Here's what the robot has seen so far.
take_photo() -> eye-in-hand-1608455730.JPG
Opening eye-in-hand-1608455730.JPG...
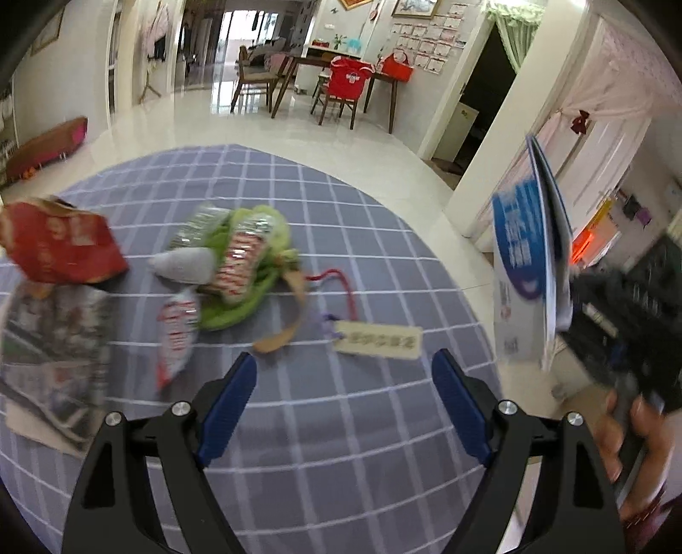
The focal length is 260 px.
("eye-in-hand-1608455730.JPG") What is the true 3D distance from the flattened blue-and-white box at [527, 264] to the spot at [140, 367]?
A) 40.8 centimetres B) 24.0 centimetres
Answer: B
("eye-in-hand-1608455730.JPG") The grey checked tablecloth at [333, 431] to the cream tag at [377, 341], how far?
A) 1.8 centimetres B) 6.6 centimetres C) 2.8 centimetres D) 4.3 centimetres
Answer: B
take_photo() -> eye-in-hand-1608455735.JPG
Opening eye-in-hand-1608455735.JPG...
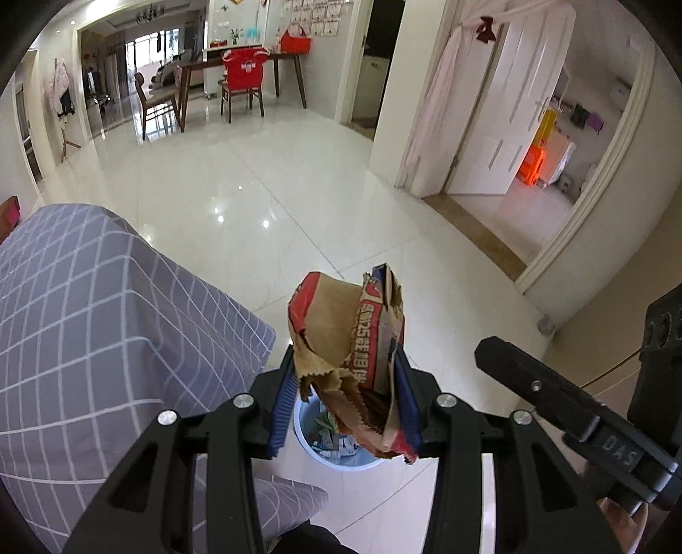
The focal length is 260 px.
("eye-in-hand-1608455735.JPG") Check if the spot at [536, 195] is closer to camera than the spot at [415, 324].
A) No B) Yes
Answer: A
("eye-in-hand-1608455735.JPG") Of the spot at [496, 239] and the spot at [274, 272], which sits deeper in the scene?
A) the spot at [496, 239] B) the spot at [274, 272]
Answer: A
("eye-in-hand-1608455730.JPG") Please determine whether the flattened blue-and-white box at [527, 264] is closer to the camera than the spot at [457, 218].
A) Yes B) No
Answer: A
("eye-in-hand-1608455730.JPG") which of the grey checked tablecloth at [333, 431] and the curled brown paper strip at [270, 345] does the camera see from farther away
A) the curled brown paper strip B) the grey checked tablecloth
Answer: A
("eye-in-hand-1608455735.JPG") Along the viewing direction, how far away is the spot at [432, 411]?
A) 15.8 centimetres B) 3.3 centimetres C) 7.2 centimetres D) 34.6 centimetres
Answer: C
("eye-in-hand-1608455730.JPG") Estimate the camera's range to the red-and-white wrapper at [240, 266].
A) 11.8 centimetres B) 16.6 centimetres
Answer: B
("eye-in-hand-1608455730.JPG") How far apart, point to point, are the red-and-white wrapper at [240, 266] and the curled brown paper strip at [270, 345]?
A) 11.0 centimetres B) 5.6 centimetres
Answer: B
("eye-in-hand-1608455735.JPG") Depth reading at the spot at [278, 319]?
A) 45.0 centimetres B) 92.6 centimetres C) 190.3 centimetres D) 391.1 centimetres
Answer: B
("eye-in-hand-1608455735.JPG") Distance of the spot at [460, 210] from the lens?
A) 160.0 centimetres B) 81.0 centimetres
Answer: A
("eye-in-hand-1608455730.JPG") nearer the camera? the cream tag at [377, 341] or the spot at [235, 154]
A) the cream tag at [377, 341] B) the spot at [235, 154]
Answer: A
